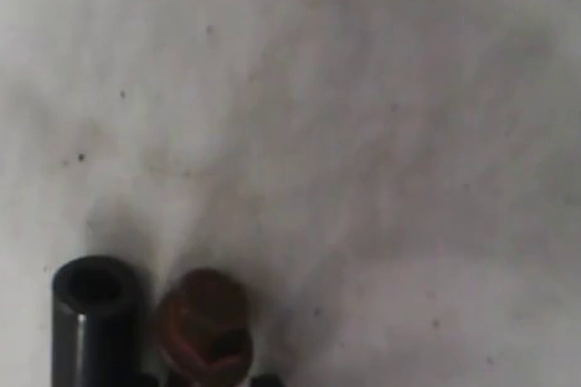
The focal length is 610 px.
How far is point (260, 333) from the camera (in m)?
0.109
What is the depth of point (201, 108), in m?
0.096
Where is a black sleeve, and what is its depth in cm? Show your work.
Pixel: (96, 339)
Edge pixels: (51, 365), (139, 365)
Span in pixels = 139 - 51 = 88 px
Physical span ≈ 1.4 cm
Depth = focal length × physical span / span in pixels = 610 × 1.4 / 88 = 9.7 cm
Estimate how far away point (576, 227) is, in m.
0.090
